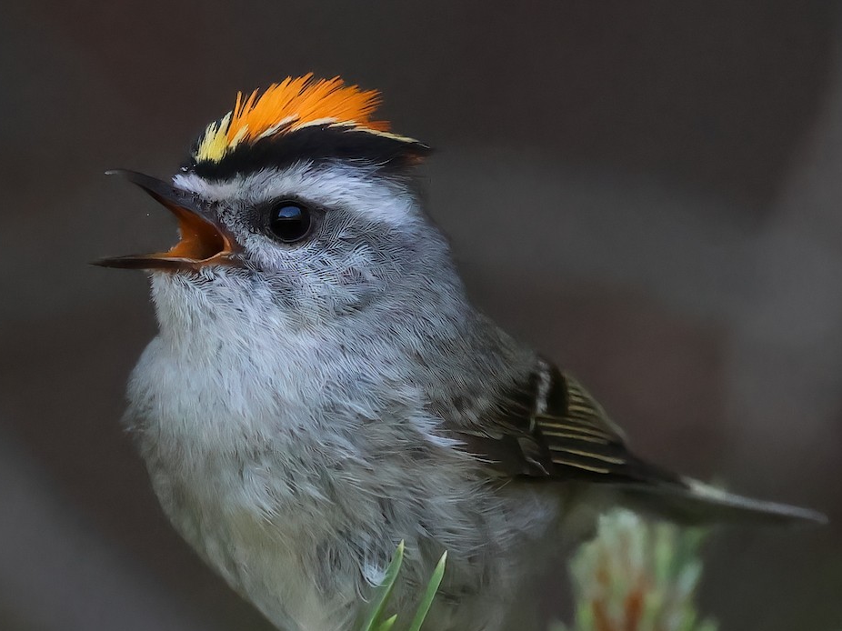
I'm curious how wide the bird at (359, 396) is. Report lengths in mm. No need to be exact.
36mm
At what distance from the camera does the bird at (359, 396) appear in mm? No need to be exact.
148mm
